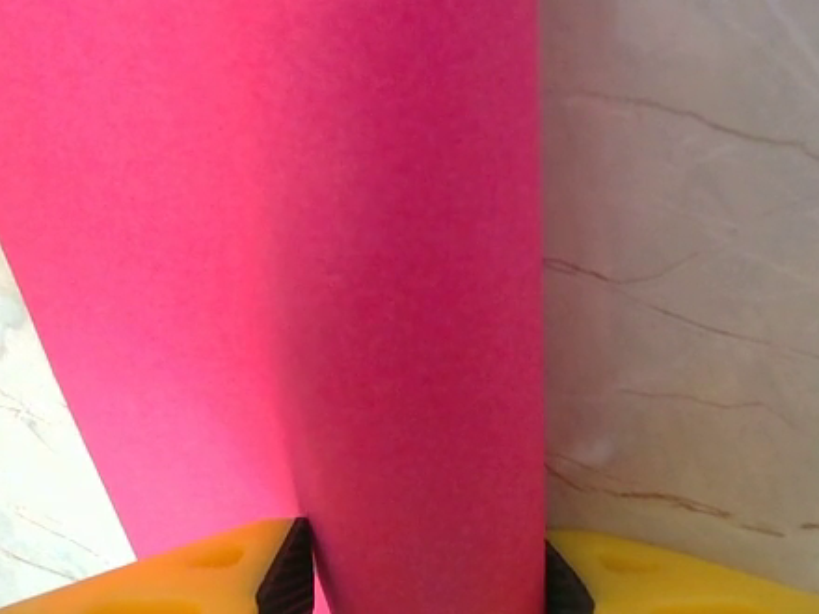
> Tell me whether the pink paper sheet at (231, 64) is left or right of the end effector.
left
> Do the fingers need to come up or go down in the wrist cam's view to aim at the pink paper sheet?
up
